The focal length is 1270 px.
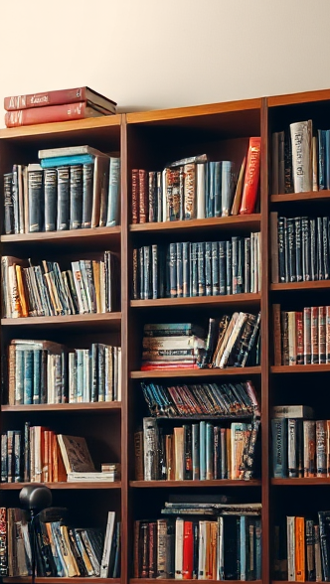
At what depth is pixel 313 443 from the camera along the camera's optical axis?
463 cm

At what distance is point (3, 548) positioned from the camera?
503 centimetres

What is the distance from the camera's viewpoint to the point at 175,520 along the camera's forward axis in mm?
4839

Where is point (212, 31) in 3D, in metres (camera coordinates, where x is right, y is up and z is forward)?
(0.19, 1.06, 5.26)

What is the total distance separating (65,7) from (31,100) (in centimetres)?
56

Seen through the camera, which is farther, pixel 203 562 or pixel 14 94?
pixel 14 94

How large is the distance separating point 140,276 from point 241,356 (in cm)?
53

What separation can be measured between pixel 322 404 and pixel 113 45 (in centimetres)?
176

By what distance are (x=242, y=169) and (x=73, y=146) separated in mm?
759

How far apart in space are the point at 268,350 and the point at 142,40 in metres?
1.52

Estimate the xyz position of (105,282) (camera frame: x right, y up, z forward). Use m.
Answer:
(-0.23, 0.04, 5.02)

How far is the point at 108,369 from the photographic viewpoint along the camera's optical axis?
16.4 feet

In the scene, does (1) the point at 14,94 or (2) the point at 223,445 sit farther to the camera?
(1) the point at 14,94

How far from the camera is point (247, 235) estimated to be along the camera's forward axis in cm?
502

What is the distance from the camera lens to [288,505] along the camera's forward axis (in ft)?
16.0

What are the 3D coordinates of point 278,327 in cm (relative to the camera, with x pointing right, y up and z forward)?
(42, -13, 473)

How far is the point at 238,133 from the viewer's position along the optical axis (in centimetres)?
520

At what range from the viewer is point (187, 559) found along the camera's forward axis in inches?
187

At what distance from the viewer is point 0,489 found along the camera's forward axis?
5.10m

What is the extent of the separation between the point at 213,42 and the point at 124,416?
1.58m
